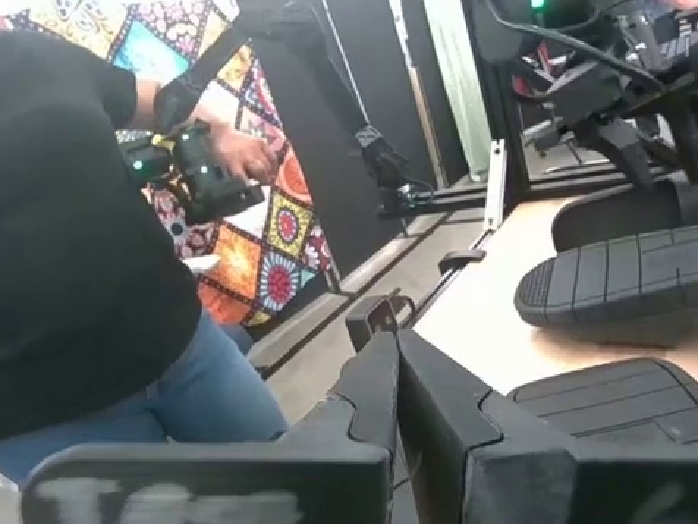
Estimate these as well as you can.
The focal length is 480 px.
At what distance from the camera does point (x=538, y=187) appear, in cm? That's 78 cm.
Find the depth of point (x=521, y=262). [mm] It's about 579 mm away.
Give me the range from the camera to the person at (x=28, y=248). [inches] Approximately 20 in.
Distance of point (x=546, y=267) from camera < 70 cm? yes
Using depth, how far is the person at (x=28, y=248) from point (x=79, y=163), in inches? roughly 4 in
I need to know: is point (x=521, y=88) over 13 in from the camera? yes
